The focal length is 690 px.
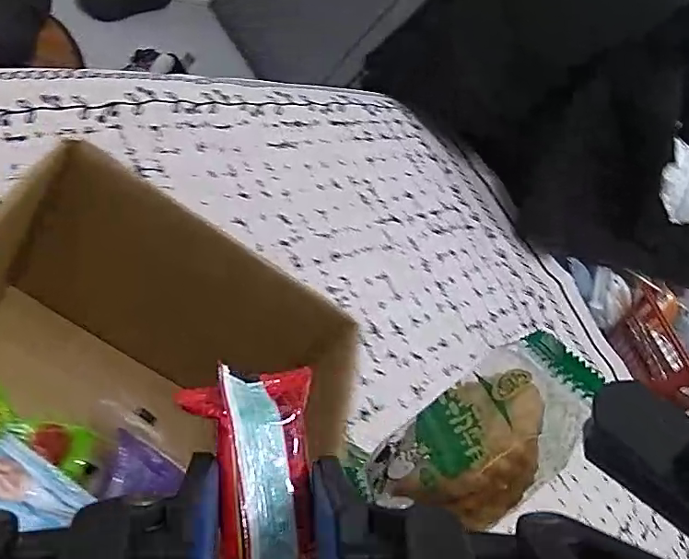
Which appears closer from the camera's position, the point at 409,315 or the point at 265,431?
the point at 265,431

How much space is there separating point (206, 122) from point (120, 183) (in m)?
0.221

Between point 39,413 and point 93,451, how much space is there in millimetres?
32

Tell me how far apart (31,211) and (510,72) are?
1.683ft

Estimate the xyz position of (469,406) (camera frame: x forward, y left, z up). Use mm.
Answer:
(179, -34, -34)

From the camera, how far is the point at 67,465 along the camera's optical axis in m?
0.249

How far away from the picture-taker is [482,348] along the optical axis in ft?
1.725

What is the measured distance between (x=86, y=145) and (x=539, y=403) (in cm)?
19.9

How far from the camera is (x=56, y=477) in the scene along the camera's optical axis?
0.223 m

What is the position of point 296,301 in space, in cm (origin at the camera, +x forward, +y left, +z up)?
(29.2, 2.1, -0.9)

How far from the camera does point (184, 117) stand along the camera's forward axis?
1.509ft

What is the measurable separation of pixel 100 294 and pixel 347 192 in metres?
0.278

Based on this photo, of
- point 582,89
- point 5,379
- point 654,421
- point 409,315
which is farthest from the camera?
point 582,89

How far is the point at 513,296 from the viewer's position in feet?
1.967

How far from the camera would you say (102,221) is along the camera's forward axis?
27.4 centimetres

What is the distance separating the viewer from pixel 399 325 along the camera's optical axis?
478mm

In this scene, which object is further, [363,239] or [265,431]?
[363,239]

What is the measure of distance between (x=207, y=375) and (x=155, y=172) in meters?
0.154

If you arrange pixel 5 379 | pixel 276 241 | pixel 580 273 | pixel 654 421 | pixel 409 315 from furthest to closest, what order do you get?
1. pixel 580 273
2. pixel 409 315
3. pixel 276 241
4. pixel 5 379
5. pixel 654 421

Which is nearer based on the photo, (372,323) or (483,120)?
(372,323)

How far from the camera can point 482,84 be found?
657mm

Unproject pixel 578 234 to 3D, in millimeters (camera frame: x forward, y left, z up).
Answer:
(709, -254, 50)

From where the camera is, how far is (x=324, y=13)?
1.417 meters
